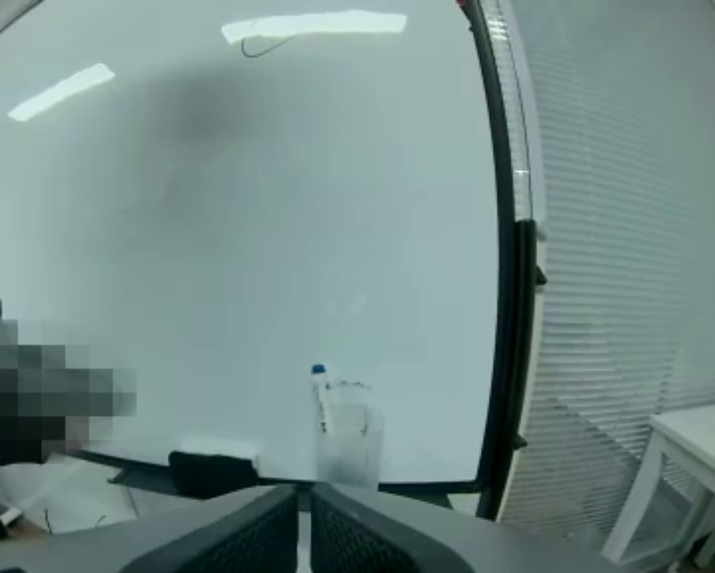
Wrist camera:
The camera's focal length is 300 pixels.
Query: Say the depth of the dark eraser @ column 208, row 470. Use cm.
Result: About 29.4 centimetres
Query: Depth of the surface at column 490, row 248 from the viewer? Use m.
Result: About 0.315 metres
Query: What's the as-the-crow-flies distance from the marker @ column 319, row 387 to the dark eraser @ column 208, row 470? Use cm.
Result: About 18.0 centimetres
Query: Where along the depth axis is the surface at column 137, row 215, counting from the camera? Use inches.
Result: About 12.1 inches
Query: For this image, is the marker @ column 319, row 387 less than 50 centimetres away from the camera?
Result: Yep
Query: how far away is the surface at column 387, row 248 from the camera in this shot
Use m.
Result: About 0.313 metres
